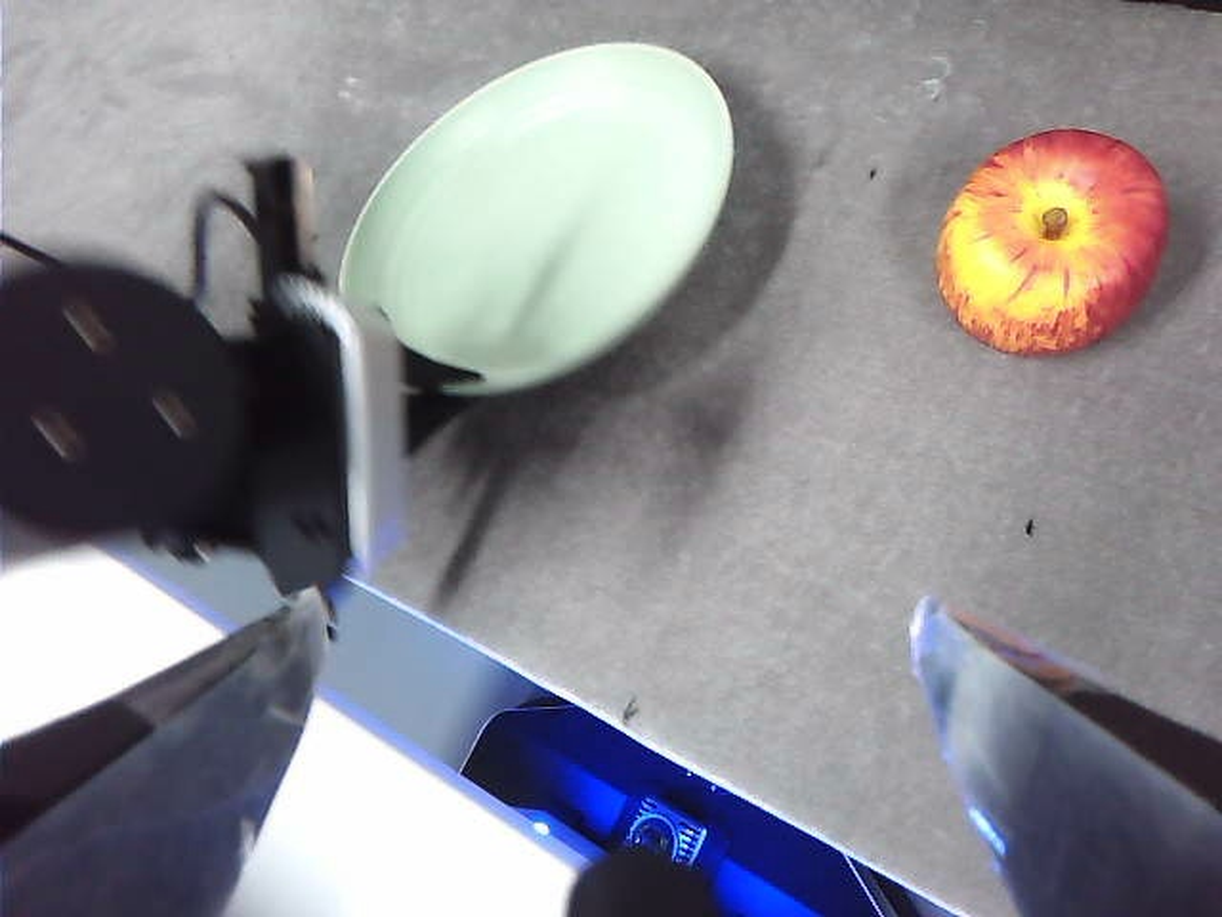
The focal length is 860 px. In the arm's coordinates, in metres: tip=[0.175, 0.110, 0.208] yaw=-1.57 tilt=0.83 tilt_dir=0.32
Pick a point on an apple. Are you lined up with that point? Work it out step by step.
Apple: at (1054, 239)
Going straight down, the gripper lands at: (799, 738)
Error right in the picture ≈ 0.100 m
Error up in the picture ≈ 0.144 m
Picture right, in the arm's axes = (cos(yaw), sin(yaw)) = (cos(-1.57), sin(-1.57)) = (0.001, -1.000)
Picture up, in the arm's axes = (-sin(yaw), cos(yaw)) = (1.000, 0.001)
Move = error right * picture right + error up * picture up = 0.100 * (0.001, -1.000) + 0.144 * (1.000, 0.001) = (0.144, -0.100) m
Target = tip + move = (0.175, 0.110) + (0.144, -0.100) = (0.319, 0.010) m
Length of the move = sqrt(0.144^2 + (-0.100)^2) = 0.175 m
Lined up (within 0.02 m)? 0.175 >= 0.02, so no
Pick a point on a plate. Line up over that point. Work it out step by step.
Plate: at (545, 201)
Going straight down, the gripper lands at: (799, 738)
Error right in the picture ≈ -0.105 m
Error up in the picture ≈ 0.254 m
Picture right, in the arm's axes = (cos(yaw), sin(yaw)) = (cos(-1.57), sin(-1.57)) = (0.001, -1.000)
Picture up, in the arm's axes = (-sin(yaw), cos(yaw)) = (1.000, 0.001)
Move = error right * picture right + error up * picture up = -0.105 * (0.001, -1.000) + 0.254 * (1.000, 0.001) = (0.254, 0.105) m
Target = tip + move = (0.175, 0.110) + (0.254, 0.105) = (0.429, 0.215) m
Length of the move = sqrt(0.254^2 + 0.105^2) = 0.275 m
Lined up before the move (within 0.02 m)? 0.275 >= 0.02, so no
